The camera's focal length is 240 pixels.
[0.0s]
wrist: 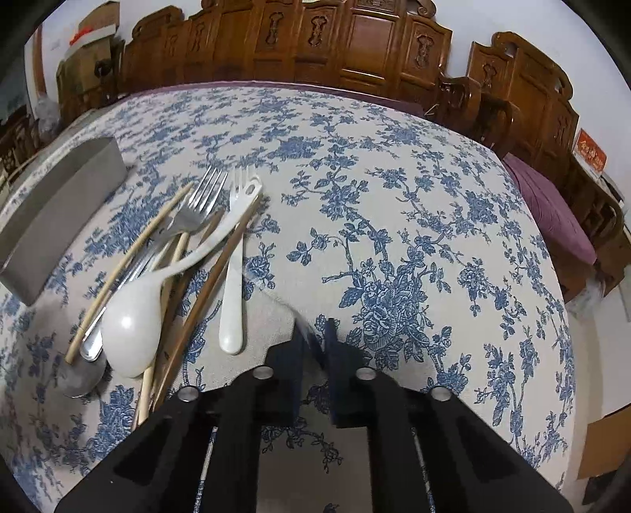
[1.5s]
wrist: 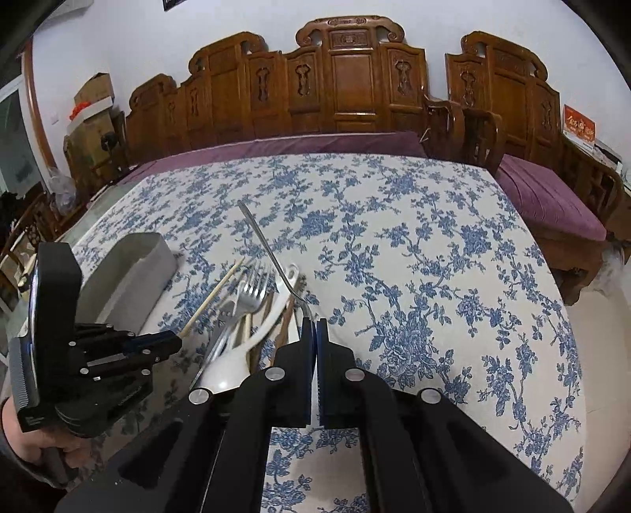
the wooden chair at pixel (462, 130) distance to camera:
45.4 cm
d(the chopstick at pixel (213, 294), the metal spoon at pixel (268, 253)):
8.4 cm
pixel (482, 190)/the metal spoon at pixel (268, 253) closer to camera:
the metal spoon at pixel (268, 253)
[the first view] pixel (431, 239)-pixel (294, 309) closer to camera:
pixel (294, 309)
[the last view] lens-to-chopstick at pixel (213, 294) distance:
26.9 cm
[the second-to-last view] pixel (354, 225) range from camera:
19.1 cm
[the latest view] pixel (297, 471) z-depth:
13.6 cm
